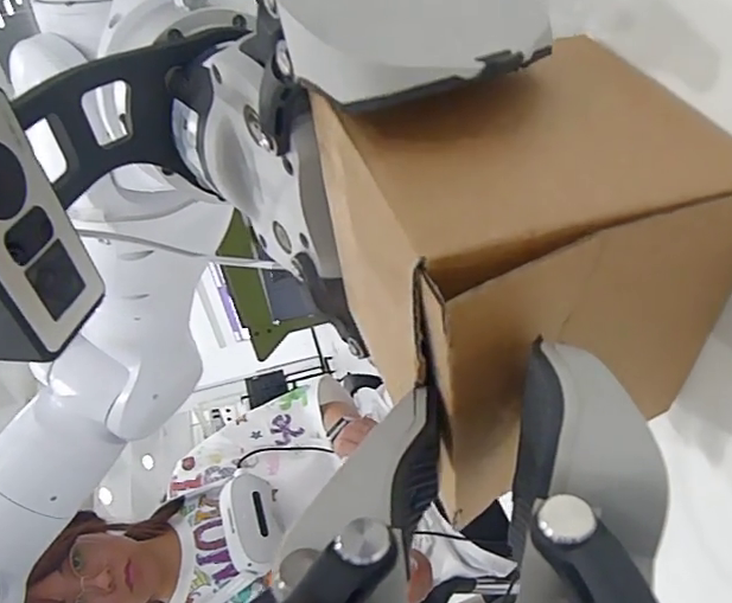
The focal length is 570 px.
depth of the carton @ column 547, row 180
10.5 centimeters
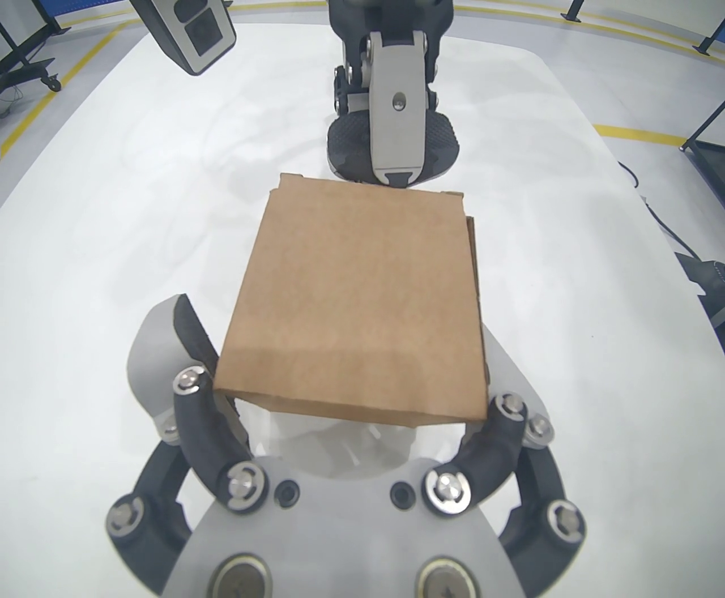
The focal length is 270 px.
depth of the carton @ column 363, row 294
9.2 centimeters
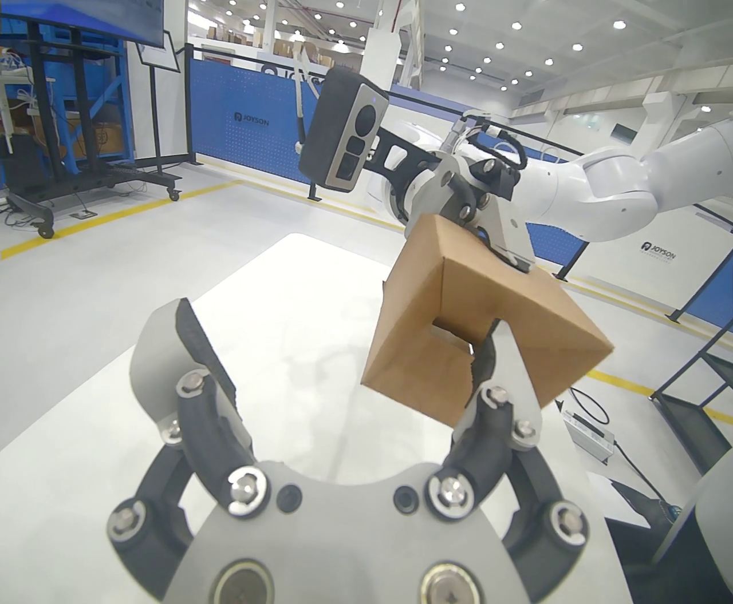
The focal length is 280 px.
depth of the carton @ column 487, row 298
10.8 centimeters
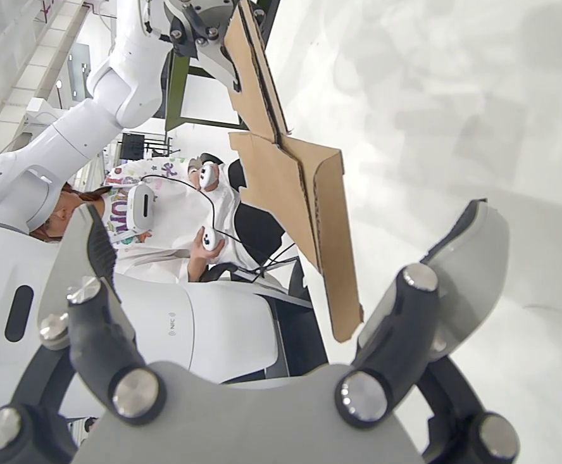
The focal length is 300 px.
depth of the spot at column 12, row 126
468.0 centimeters
